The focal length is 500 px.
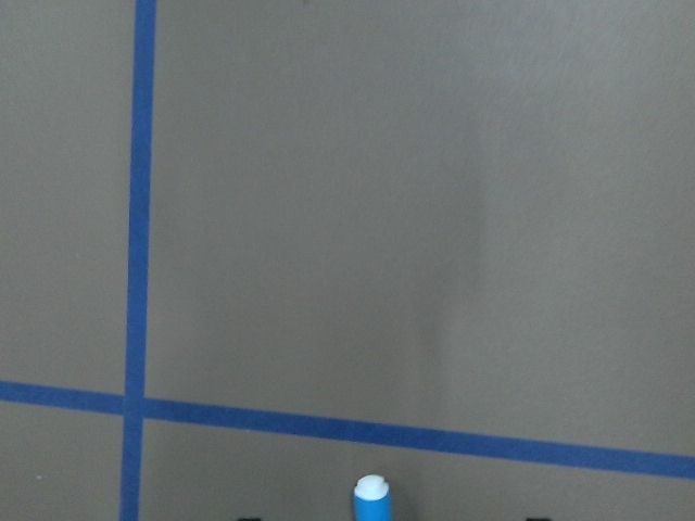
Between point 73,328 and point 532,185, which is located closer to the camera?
point 532,185

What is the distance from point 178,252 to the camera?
235 mm

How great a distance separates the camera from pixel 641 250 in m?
0.212

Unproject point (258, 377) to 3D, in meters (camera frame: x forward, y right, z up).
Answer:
(0.233, -0.041, -0.055)

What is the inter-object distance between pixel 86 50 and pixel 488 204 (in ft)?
0.655

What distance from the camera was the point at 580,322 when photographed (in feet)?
0.710

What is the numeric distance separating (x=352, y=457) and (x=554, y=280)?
12.0 centimetres

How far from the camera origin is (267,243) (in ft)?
0.755

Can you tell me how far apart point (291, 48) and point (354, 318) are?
0.125 metres

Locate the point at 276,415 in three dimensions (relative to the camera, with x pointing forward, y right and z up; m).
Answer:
(0.233, -0.033, -0.073)

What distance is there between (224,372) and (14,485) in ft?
0.415

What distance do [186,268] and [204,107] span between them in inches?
2.95

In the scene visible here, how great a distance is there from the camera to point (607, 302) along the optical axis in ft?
0.705

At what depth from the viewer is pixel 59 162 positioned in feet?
0.787

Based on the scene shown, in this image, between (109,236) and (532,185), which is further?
(109,236)

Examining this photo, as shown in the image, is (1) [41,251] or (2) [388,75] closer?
(2) [388,75]

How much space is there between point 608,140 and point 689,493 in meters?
0.156

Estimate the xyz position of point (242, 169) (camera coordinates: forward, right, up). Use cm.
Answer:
(23.0, -4.8, 4.1)

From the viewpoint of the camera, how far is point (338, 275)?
0.227 meters

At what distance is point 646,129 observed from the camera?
8.26 inches

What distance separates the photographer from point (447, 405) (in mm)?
224
